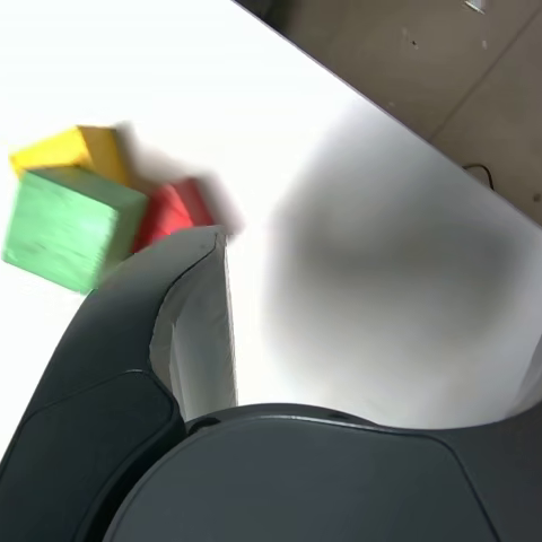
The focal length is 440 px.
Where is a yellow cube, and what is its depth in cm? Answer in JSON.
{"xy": [90, 147], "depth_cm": 20.9}
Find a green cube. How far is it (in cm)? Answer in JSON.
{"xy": [75, 219], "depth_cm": 19.1}
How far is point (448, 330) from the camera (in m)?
0.243
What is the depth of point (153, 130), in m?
0.233
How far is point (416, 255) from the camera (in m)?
0.234
